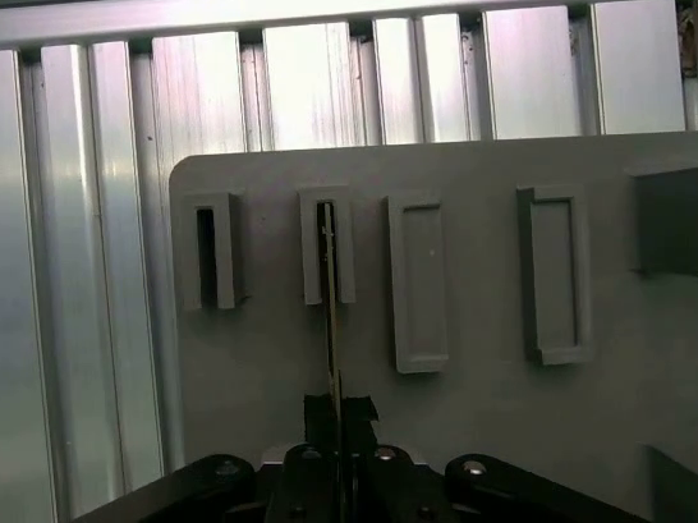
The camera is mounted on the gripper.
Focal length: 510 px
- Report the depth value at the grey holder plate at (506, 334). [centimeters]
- 17.2cm
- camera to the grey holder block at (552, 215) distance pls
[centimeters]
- 16.4cm
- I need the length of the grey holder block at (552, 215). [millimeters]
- 57mm
